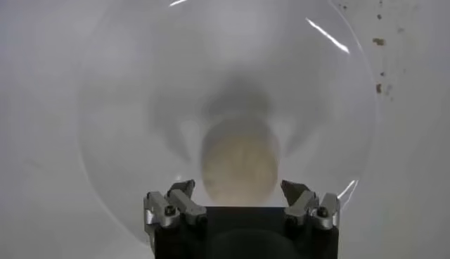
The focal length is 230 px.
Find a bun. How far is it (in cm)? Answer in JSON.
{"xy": [240, 167], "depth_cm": 27.1}
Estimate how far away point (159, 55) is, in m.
0.245
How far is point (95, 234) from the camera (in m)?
0.253
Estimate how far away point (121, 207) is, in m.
0.250
